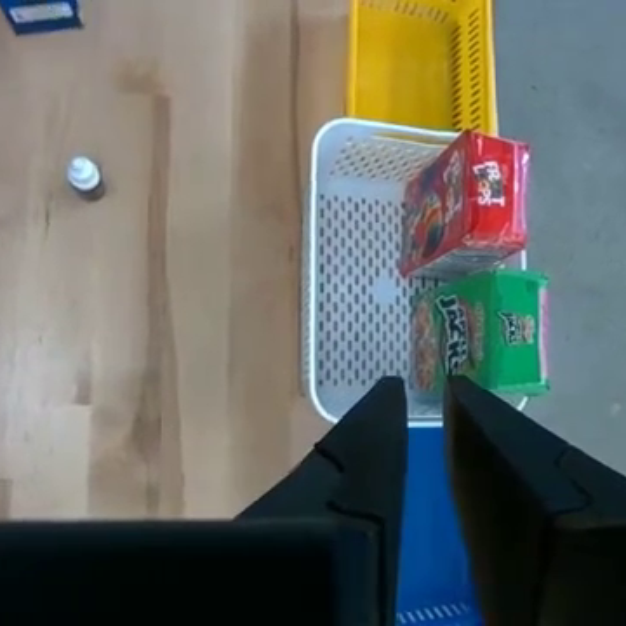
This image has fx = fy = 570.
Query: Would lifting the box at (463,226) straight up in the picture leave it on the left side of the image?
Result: No.
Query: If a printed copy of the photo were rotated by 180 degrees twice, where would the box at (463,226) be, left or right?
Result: Right.
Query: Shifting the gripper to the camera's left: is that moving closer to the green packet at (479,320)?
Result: No.
